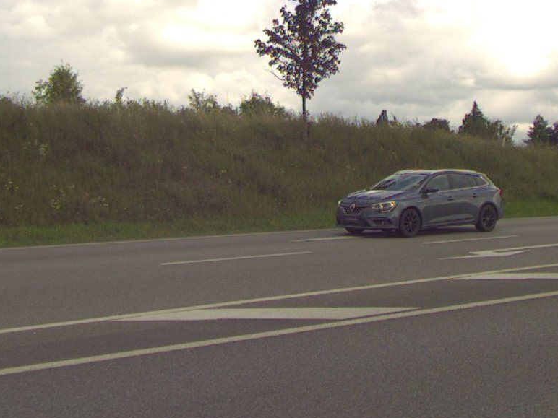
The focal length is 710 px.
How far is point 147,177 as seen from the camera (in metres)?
20.3

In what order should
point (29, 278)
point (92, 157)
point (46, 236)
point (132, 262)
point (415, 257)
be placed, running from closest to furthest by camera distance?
point (29, 278) → point (132, 262) → point (415, 257) → point (46, 236) → point (92, 157)

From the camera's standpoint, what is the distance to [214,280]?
8.74 meters

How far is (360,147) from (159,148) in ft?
30.1

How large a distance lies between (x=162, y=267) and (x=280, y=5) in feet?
58.4

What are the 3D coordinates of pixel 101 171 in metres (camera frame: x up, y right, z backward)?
(1.01, -5.03, -19.72)

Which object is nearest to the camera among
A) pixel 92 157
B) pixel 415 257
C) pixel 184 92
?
pixel 415 257

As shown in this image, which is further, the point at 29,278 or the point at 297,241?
the point at 297,241

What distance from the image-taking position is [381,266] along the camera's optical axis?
1018 cm

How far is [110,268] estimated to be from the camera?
31.7 ft

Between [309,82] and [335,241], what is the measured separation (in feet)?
45.8

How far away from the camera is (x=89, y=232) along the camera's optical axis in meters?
15.9

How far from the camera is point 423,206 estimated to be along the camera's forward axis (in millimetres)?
16393

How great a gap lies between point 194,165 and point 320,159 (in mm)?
5300

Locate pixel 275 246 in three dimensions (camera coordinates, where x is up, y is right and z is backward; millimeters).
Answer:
(-622, -88, -12590)

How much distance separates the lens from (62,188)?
18277 millimetres

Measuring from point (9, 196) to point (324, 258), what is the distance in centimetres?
972

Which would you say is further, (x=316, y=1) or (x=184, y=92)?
(x=184, y=92)

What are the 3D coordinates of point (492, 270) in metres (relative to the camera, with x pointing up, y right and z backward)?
(-0.76, 2.77, -9.88)

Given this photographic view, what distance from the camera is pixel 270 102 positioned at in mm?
32471

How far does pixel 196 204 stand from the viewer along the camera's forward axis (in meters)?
20.3

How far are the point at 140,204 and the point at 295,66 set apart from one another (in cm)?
928

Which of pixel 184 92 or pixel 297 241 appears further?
pixel 184 92
